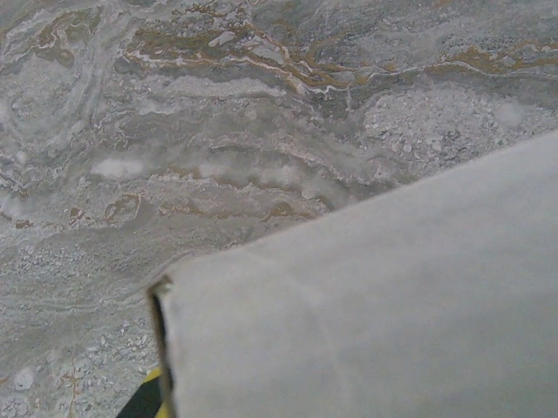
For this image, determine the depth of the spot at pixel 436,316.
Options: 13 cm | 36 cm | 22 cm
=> 13 cm
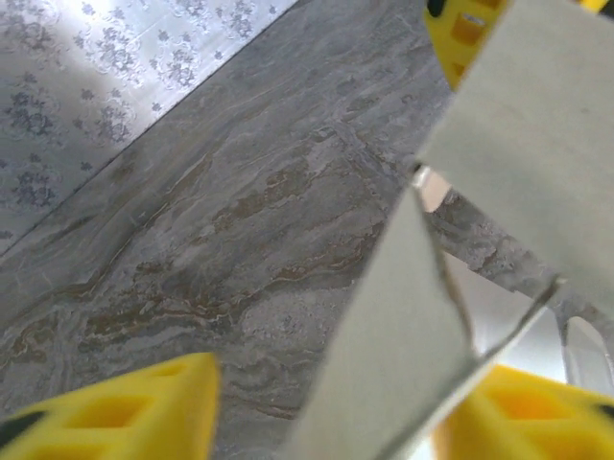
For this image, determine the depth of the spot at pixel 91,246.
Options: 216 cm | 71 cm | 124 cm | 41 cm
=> 41 cm
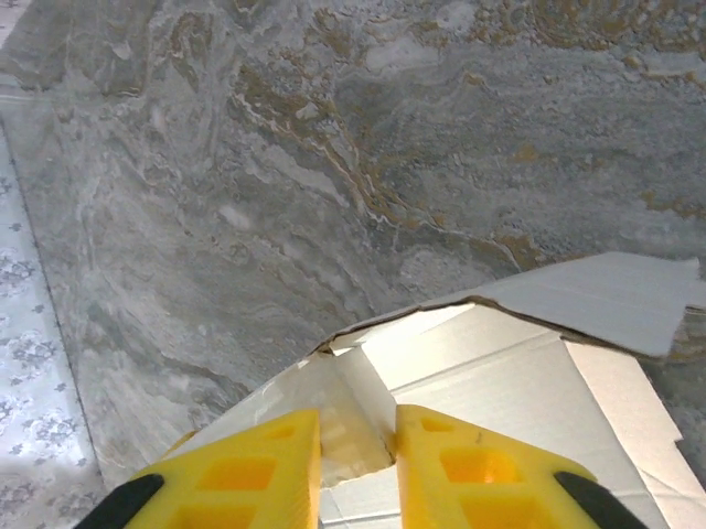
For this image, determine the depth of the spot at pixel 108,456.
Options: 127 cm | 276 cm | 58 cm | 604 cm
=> 58 cm
